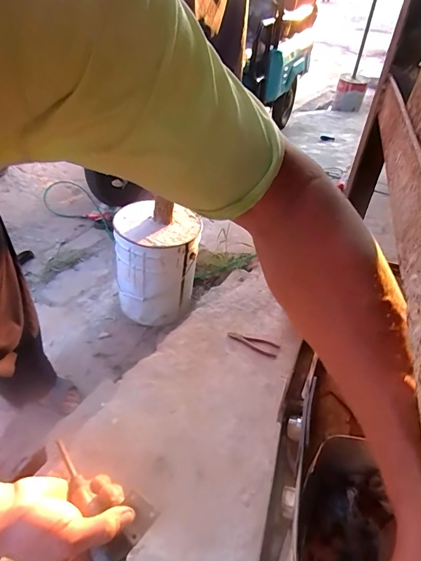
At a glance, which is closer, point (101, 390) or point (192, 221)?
point (101, 390)

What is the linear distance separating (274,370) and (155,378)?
33.1 cm

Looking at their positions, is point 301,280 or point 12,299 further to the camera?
point 12,299

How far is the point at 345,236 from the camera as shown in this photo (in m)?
0.251

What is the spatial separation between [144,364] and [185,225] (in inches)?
19.03

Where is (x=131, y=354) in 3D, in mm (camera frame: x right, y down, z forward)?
(-277, 258, 1277)

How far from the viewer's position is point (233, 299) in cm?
125.3

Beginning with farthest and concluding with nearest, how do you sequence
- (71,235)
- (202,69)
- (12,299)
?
1. (71,235)
2. (12,299)
3. (202,69)

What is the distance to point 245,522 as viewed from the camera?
0.730 m

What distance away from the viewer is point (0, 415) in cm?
106.8

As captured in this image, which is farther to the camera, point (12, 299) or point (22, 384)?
point (22, 384)

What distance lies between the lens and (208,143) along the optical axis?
0.225 metres

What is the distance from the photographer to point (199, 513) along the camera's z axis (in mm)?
745

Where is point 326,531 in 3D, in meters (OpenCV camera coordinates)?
(0.098, 0.211, 0.307)

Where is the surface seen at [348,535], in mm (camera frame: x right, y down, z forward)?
(113, 209, 299)

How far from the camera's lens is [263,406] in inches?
36.57

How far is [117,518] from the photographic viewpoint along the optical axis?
1.129ft

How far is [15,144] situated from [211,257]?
1313 mm

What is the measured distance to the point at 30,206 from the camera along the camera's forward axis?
6.613 feet

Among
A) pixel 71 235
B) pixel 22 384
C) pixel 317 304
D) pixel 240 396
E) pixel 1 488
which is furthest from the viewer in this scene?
pixel 71 235

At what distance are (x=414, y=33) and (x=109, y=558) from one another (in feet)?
1.926

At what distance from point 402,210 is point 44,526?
37.6 cm

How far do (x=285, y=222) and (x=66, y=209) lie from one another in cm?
195.7
